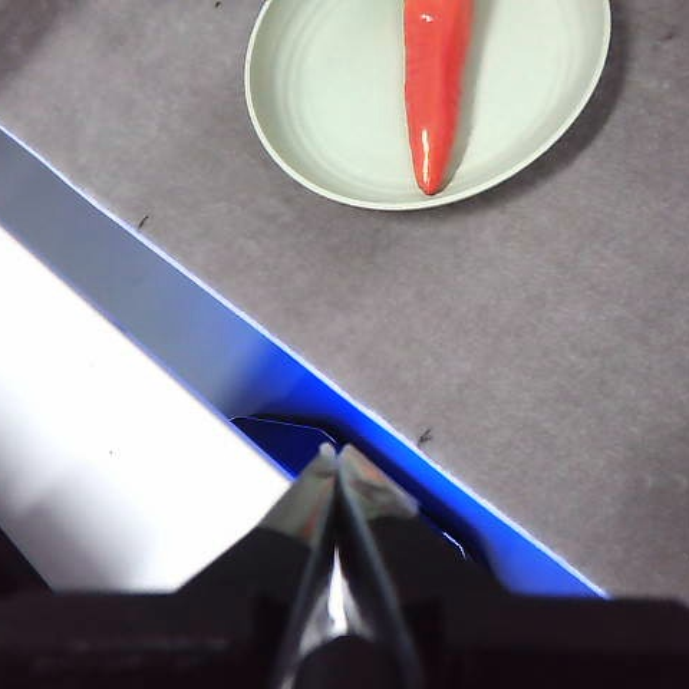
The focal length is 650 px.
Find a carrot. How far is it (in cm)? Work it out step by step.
Location: (438, 79)
Edges: (405, 97), (458, 97)
Apparent size = 458 - 405 = 53 px
Real size ~ 2.8 cm
Distance = focal length * real size / apparent size = 650 * 2.8 / 53 = 34.3 cm
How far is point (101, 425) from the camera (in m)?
0.366
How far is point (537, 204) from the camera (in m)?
0.340
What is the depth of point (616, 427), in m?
0.302
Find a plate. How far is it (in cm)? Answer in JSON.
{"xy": [342, 101], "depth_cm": 38.6}
